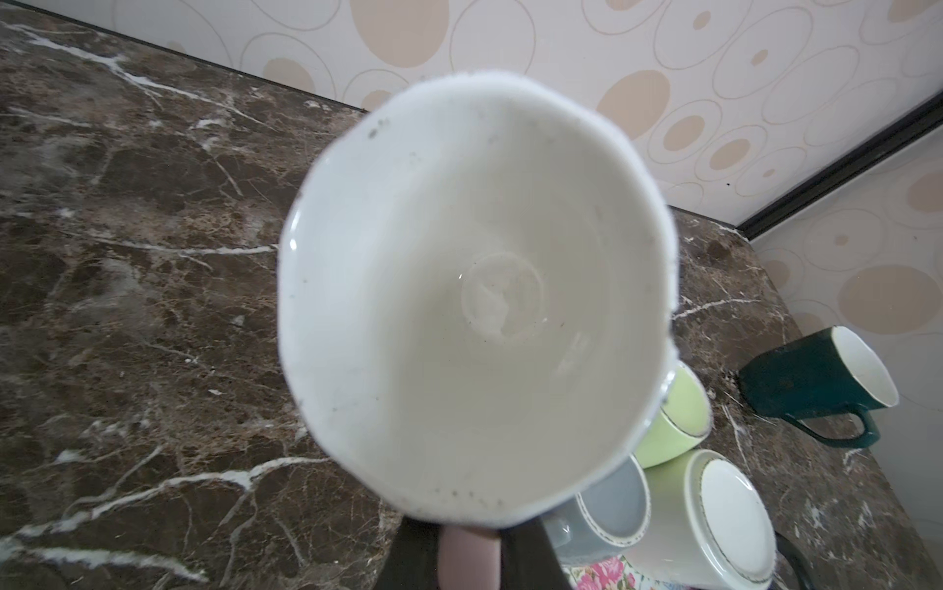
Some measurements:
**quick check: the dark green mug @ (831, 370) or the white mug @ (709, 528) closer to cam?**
The white mug.

